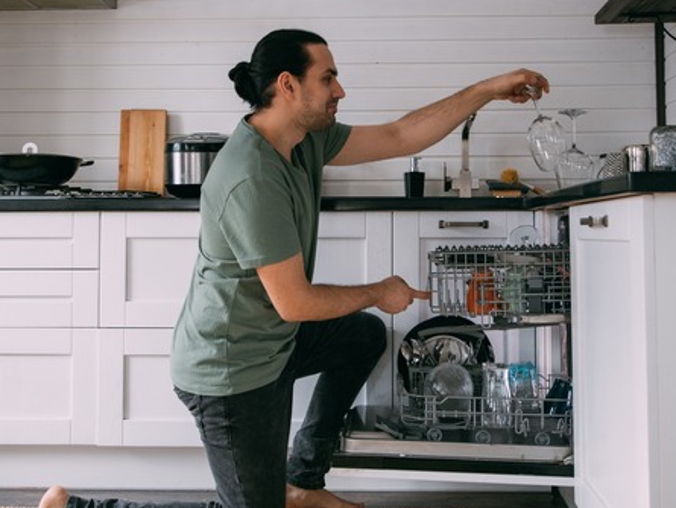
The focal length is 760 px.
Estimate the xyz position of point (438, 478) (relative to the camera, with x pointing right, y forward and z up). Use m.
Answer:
(0.26, 1.96, -0.58)

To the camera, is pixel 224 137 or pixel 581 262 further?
pixel 224 137

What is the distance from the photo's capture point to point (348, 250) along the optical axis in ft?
7.97

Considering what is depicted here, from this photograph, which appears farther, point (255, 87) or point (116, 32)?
point (116, 32)

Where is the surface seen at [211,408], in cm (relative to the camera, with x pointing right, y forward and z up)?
(-30, 181, -37)

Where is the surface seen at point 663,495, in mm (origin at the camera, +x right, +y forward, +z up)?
(583, 1339, -431)

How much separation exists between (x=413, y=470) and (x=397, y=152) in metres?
0.91

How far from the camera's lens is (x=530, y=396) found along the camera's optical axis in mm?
2080

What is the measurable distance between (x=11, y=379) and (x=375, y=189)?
149 cm

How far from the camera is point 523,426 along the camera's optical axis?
1991 mm

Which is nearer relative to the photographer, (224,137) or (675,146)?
(675,146)

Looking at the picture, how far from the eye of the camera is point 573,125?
2.98 m

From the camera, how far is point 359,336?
2.16m

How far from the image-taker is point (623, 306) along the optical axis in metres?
1.47

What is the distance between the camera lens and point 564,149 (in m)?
2.70

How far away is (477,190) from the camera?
9.78ft

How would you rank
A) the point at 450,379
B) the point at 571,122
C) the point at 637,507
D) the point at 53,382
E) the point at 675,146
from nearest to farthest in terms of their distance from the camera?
the point at 637,507 → the point at 675,146 → the point at 450,379 → the point at 53,382 → the point at 571,122

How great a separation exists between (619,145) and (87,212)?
6.63ft

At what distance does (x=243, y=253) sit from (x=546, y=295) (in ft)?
2.51

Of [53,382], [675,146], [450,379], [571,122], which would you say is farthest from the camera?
[571,122]

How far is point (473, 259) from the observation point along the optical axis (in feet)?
6.46

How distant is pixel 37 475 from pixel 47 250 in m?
0.75

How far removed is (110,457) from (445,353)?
117 centimetres
